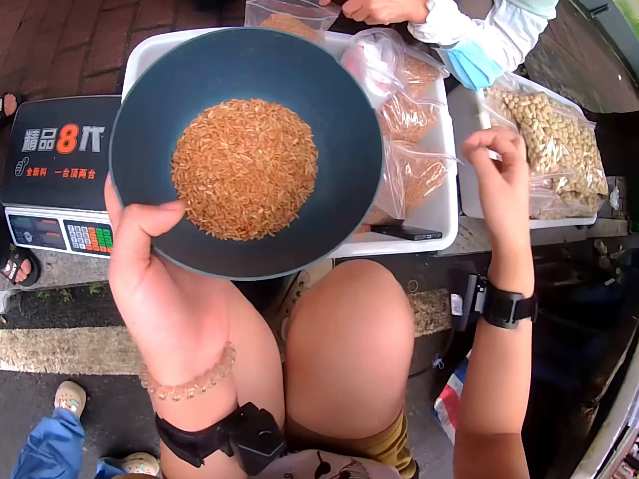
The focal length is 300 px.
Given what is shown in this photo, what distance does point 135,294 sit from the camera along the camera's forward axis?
116 mm

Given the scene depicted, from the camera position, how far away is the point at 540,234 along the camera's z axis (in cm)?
98.7

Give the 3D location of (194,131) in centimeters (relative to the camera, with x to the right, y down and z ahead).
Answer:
(-9.1, -8.2, 20.1)

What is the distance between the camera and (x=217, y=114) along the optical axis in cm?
20.4

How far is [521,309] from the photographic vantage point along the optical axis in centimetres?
22.8

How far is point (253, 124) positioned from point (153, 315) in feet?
0.503

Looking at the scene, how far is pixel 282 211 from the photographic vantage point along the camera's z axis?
221mm

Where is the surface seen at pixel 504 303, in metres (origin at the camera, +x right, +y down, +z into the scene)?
(0.174, 0.056, 0.241)

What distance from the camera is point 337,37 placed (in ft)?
1.560

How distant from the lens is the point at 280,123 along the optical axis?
0.219m

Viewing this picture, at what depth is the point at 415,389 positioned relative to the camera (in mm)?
940

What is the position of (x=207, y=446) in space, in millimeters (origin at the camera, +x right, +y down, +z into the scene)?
(-77, 141, 162)

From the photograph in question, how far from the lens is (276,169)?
218 mm
